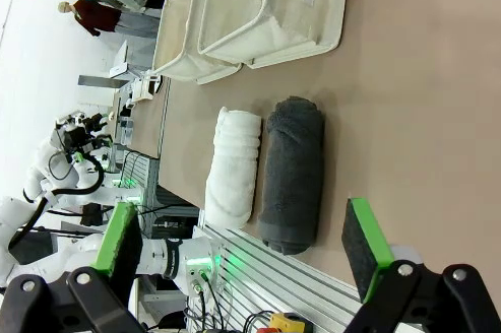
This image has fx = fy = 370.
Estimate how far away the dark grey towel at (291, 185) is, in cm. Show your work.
True size ≈ 21.4 cm
Edge pixels: (286, 254), (299, 97)
Apparent size = √((299 − 286)² + (254 − 97)²) = 158 px
Distance = focal length × true size ÷ apparent size = 370 × 21.4 ÷ 158 = 50.1 cm
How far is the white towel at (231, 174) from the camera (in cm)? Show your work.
True size ≈ 20.7 cm
Edge pixels: (225, 227), (240, 111)
Apparent size = √((240 − 225)² + (227 − 111)²) = 117 px
Distance = focal length × true size ÷ apparent size = 370 × 20.7 ÷ 117 = 65.5 cm
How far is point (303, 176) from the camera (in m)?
0.468
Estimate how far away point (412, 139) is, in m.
0.377
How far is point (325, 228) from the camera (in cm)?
47.6
